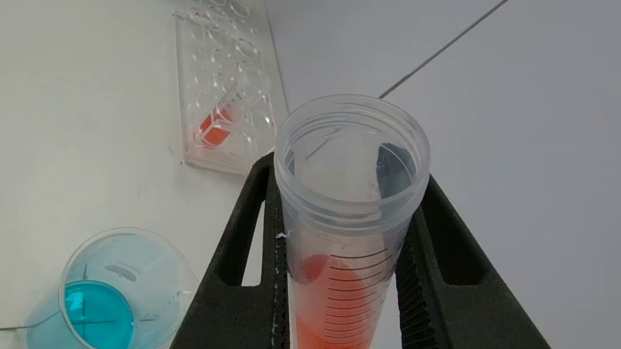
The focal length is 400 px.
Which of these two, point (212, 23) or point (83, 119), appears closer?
point (83, 119)

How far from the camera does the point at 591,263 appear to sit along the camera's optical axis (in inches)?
11.64

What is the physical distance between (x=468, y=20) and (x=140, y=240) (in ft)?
1.213

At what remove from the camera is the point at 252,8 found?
703mm

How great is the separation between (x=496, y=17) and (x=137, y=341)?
1.414ft

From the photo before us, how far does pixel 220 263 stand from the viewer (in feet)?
0.283

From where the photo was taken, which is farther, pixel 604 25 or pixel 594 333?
pixel 604 25

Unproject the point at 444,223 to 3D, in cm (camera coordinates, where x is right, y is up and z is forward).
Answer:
(3.3, -1.2, 9.9)

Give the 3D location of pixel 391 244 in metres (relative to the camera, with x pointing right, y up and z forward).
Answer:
(0.020, -0.017, 0.098)

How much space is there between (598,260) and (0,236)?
43.9 centimetres

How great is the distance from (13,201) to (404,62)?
0.403 meters

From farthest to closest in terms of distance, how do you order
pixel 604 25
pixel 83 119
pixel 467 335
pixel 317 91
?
pixel 317 91
pixel 83 119
pixel 604 25
pixel 467 335

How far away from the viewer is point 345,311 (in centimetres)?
11.8

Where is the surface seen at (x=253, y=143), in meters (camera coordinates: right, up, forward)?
(-0.065, 0.035, 0.458)

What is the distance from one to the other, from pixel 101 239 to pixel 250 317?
20.2 centimetres

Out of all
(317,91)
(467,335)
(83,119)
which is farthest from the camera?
(317,91)

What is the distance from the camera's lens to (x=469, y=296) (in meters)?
0.078

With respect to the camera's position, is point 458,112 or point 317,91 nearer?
point 458,112

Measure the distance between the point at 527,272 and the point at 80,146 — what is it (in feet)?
1.326

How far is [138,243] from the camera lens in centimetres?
26.2

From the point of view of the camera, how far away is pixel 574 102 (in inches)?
12.84

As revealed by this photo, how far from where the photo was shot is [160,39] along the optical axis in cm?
50.9

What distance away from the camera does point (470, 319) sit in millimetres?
73
